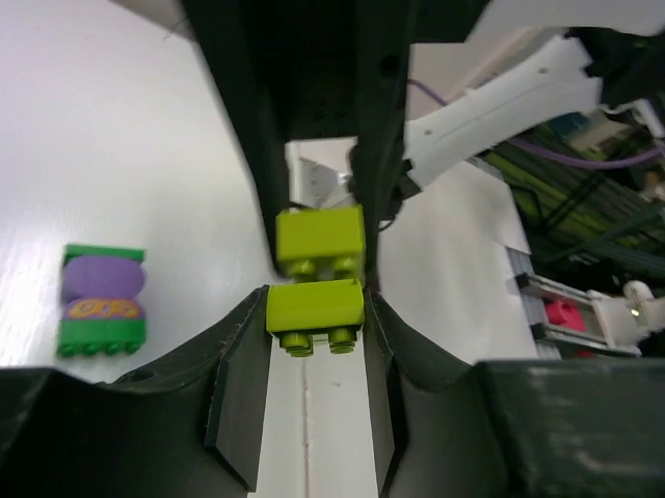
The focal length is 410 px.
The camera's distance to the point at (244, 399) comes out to 3.8 in.
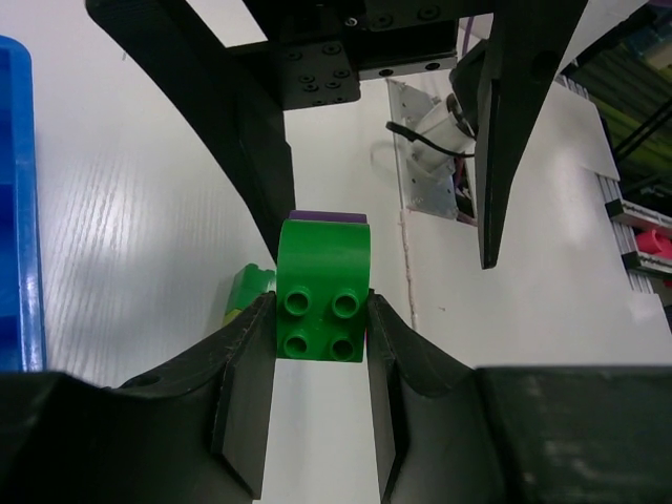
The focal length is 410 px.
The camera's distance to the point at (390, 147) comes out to 20.8 in.
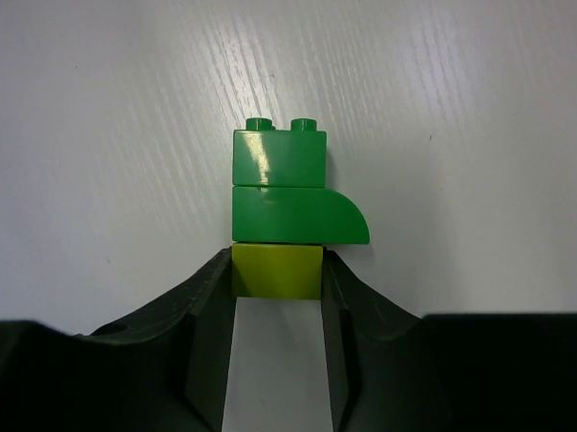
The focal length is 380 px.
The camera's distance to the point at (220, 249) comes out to 6.3 in.
